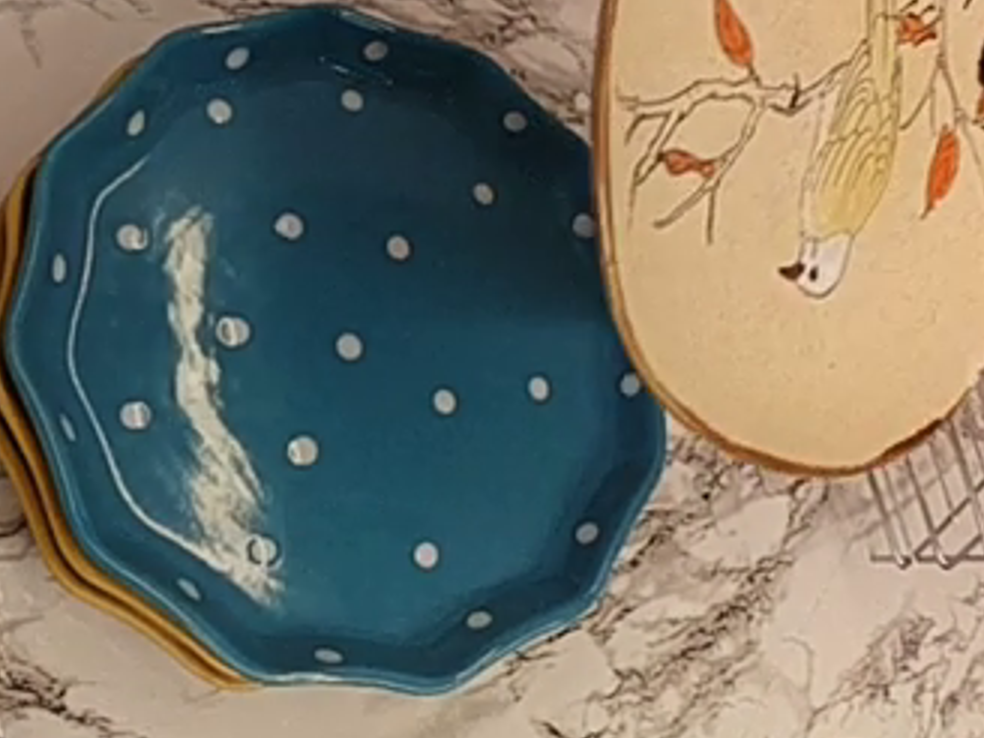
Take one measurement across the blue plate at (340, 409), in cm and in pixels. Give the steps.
Actual span: about 19.2 cm
Edges: (232, 24), (419, 691)
Span in pixels = sqrt((419 - 232)^2 + (691 - 24)^2) = 693 px
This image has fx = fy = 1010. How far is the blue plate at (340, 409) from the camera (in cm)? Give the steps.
Depth = focal length * actual span / span in pixels = 1010 * 19.2 / 693 = 28.0 cm
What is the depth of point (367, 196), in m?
0.300
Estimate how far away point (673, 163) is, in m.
0.220
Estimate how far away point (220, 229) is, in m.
0.277
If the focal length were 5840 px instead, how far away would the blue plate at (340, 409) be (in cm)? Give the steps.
Depth = focal length * actual span / span in pixels = 5840 * 19.2 / 693 = 161.8 cm
